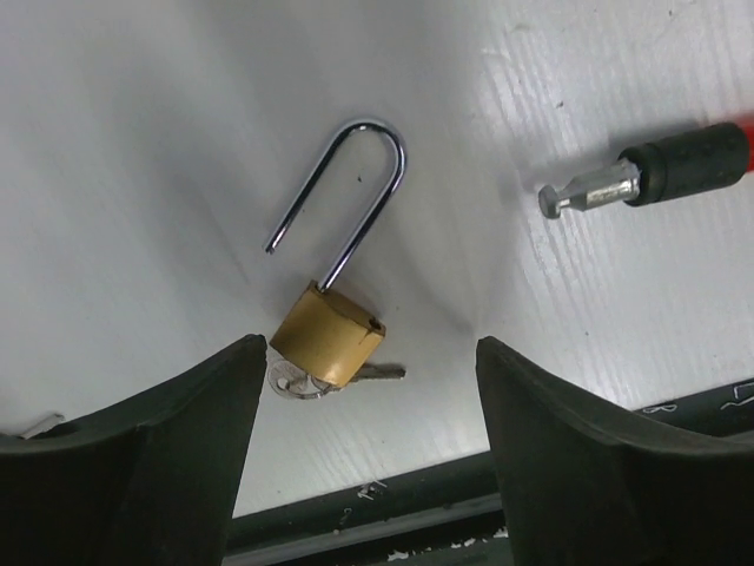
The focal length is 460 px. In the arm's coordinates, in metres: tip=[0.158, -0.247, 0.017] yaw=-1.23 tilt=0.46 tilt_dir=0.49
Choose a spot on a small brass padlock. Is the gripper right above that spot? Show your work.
Small brass padlock: at (328, 335)
Where the gripper would land: (368, 346)
Gap right in the image ≈ -0.013 m
Gap up in the image ≈ 0.005 m
Image right, in the arm's axes = (cos(yaw), sin(yaw)) = (cos(-1.23), sin(-1.23)) = (0.334, -0.942)
Image up, in the arm's axes = (-sin(yaw), cos(yaw)) = (0.942, 0.334)
Move = gap right × image right + gap up × image up = -0.013 × (0.334, -0.942) + 0.005 × (0.942, 0.334) = (0.000, 0.014) m
New position = tip + move = (0.158, -0.247) + (0.000, 0.014) = (0.158, -0.233) m
Length of the move = √(0.000² + 0.014²) = 0.014 m
Lined up (within 0.02 m)? 0.014 < 0.02, so yes
